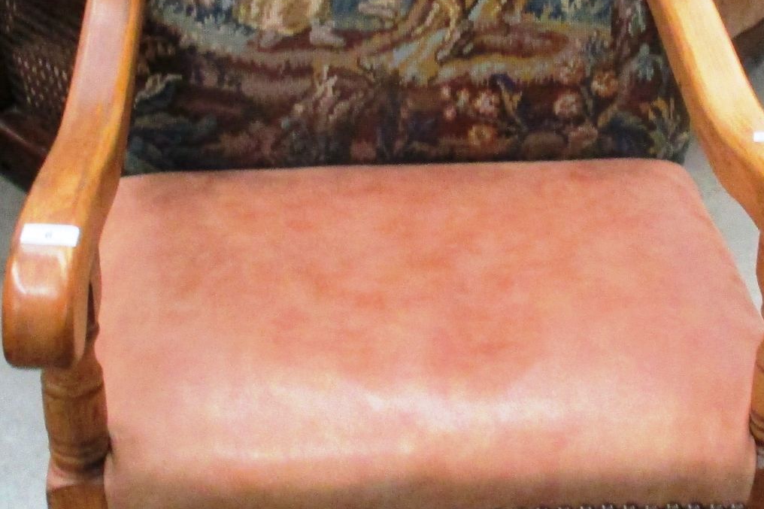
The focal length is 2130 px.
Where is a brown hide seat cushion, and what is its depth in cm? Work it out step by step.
Pixel: (422, 339)
Opposite edges: (98, 345), (757, 339)
Apparent span = sqrt((757 - 98)**2 + (345 - 339)**2) = 659 px
True span ~ 56.5 cm
Depth = focal length * true span / apparent span = 2130 * 56.5 / 659 = 182.6 cm
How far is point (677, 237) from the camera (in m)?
1.980
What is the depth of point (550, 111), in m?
2.125
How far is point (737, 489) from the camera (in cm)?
178.4
